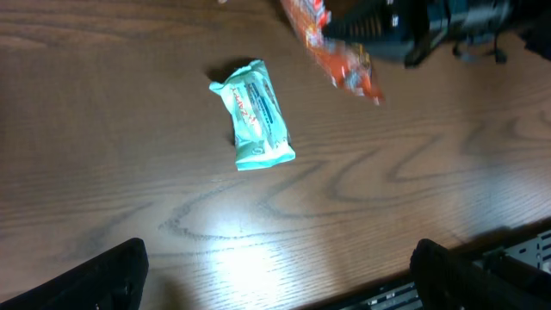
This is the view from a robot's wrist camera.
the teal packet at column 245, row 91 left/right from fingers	left: 3.4 centimeters
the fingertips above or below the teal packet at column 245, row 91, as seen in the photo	below
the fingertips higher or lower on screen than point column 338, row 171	lower
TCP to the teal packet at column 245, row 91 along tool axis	22.9 centimeters
